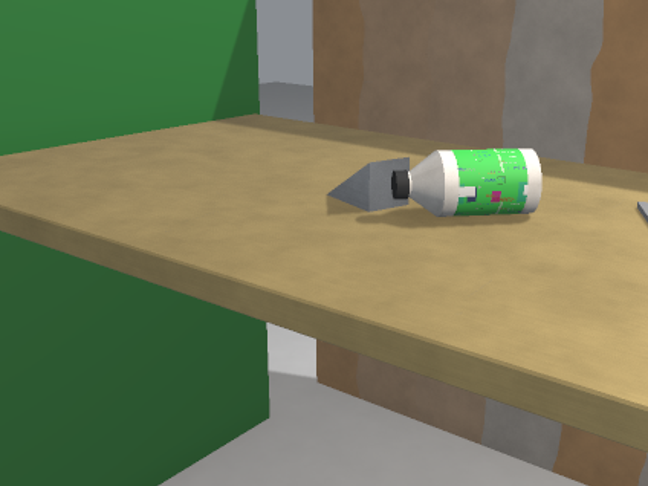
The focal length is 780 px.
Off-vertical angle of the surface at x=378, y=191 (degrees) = 0
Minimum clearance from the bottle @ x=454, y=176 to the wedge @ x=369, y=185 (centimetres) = 1.5
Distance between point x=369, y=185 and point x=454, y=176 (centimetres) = 9.6
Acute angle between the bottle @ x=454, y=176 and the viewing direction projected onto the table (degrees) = 84
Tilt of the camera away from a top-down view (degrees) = 71
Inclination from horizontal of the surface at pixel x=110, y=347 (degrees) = 90
